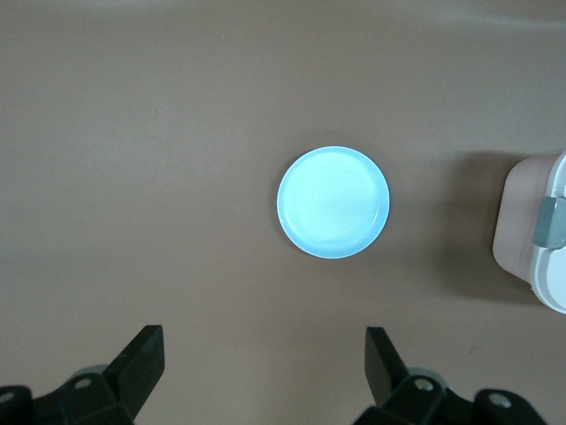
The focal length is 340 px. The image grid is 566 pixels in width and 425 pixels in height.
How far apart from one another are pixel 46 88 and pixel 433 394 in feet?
2.241

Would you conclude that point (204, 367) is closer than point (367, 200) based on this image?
No

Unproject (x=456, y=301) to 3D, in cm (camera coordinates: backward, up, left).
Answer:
(-60.9, -15.2, -30.5)

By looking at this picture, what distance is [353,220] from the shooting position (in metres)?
0.584

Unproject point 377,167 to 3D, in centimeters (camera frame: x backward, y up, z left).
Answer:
(-55.8, 7.9, -14.9)

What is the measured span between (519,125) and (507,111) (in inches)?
1.27

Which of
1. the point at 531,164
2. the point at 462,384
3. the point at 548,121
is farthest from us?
the point at 462,384

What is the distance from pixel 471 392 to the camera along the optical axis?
0.632 meters

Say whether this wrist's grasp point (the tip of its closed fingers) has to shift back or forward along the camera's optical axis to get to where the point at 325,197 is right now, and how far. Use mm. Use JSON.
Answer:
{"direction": "forward", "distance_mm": 416}

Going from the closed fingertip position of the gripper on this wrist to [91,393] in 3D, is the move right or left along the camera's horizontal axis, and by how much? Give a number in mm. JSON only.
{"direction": "left", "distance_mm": 47}

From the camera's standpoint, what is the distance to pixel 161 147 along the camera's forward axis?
0.570 m

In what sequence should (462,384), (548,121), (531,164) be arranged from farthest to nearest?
(462,384)
(548,121)
(531,164)

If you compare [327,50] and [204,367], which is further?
[204,367]

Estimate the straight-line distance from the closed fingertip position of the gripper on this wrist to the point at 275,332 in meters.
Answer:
0.472

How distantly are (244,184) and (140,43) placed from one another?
0.281 meters

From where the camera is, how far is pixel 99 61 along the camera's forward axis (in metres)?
0.552

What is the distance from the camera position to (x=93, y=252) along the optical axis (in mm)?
592

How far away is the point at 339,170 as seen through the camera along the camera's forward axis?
0.573m

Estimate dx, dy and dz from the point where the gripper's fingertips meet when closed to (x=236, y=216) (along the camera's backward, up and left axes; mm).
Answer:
(-422, 62, 74)

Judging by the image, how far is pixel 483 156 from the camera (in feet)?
1.893

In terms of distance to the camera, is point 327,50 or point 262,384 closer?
point 327,50

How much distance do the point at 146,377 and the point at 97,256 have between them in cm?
53.5

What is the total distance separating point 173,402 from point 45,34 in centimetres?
66.6

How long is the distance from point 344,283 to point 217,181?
281 millimetres

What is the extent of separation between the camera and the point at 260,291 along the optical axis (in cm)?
60.3

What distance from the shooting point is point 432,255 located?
0.598 metres

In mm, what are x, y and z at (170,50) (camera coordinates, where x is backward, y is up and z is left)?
(-551, 267, 187)
